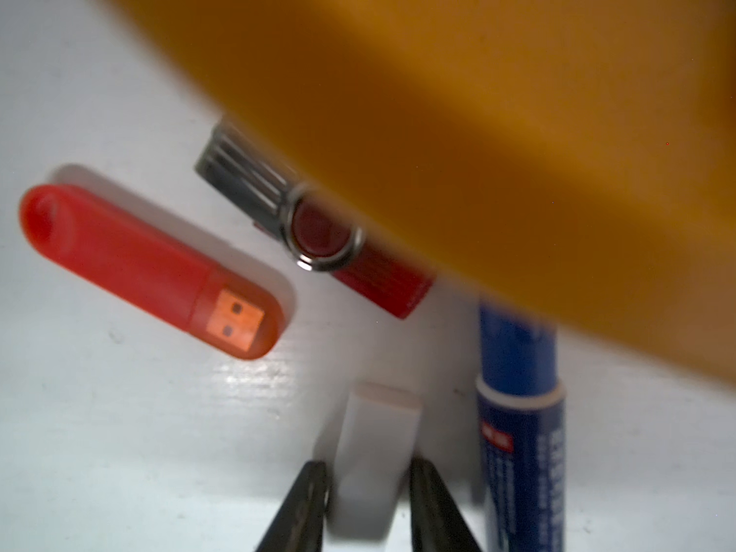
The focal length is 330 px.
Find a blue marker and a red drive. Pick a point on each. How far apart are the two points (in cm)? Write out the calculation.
Blue marker: pixel (519, 388), depth ≈ 7.3 cm
Red drive: pixel (88, 235), depth ≈ 7.3 cm
Offset across the image ≈ 10.0 cm
Depth offset = 7.3 - 7.3 = 0.0 cm
Distance = √(offset across the image² + depth offset²) = √(10.0² + 0.0²) = 10.0 cm
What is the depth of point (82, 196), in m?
0.073
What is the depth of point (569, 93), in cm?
6.3
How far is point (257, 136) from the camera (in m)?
0.068
